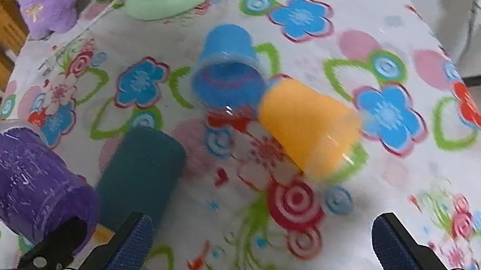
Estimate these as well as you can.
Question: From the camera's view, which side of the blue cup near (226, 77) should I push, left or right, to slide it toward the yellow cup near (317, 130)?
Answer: Left.

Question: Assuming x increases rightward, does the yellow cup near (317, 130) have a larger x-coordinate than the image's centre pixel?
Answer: Yes.

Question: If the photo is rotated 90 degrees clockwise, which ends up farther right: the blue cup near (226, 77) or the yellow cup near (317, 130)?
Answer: The blue cup.

